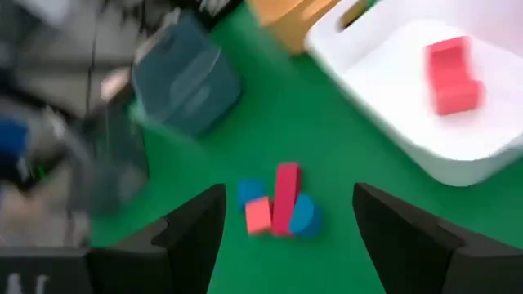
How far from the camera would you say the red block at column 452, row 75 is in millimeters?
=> 227 millimetres.
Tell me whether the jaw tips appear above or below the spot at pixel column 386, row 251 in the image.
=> Above.
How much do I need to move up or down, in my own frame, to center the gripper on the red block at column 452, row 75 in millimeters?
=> Up: 35 millimetres.
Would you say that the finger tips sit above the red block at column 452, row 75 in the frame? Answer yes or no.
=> No.
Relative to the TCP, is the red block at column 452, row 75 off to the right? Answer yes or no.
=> Yes.
